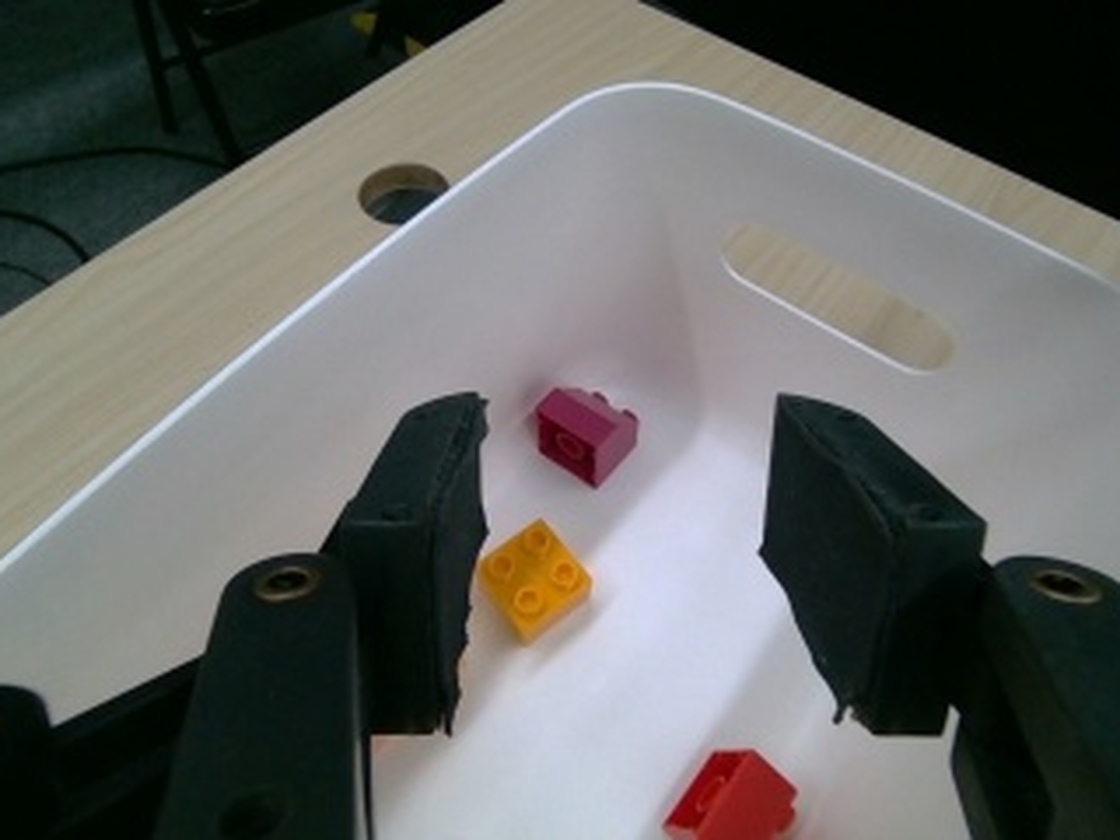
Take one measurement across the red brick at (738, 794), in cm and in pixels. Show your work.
Actual span ≈ 3.6 cm
Opposite edges: (684, 794), (796, 794)
Span in the image = 796 - 684 = 112 px
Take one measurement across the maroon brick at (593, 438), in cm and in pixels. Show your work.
Actual span ≈ 4.1 cm
Opposite edges: (541, 403), (623, 458)
Span in the image = sqrt((623 - 541)^2 + (458 - 403)^2) = 99 px
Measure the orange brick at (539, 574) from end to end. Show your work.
Actual span ≈ 3.3 cm
Opposite edges: (498, 608), (569, 551)
Span in the image = sqrt((569 - 498)^2 + (608 - 551)^2) = 91 px
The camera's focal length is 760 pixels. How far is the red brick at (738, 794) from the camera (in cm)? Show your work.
Distance = focal length * actual span / span in the image = 760 * 3.6 / 112 = 24.4 cm
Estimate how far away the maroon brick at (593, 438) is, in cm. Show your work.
Distance = focal length * actual span / span in the image = 760 * 4.1 / 99 = 31.5 cm
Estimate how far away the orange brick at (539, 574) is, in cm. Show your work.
Distance = focal length * actual span / span in the image = 760 * 3.3 / 91 = 27.6 cm
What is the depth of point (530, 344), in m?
0.286
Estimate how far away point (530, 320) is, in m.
0.275
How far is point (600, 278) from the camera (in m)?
0.287
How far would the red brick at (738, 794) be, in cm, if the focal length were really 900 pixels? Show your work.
Distance = focal length * actual span / span in the image = 900 * 3.6 / 112 = 28.9 cm
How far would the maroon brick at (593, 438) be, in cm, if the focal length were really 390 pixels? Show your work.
Distance = focal length * actual span / span in the image = 390 * 4.1 / 99 = 16.2 cm
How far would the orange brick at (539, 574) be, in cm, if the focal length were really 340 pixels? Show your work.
Distance = focal length * actual span / span in the image = 340 * 3.3 / 91 = 12.3 cm
